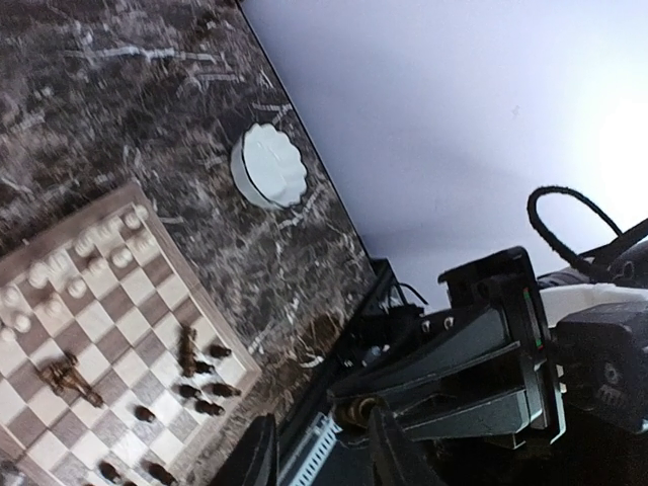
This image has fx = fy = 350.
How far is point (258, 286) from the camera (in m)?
0.497
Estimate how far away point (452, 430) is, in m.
0.123
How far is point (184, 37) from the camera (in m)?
0.477
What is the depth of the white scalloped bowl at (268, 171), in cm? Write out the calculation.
Actual size ≈ 13.1 cm
Edges: (242, 136), (295, 203)
Size in pixels = √((295 - 242)² + (203 - 136)²) = 85 px
Distance = focal length · actual size / size in pixels = 350 · 13.1 / 85 = 53.9 cm
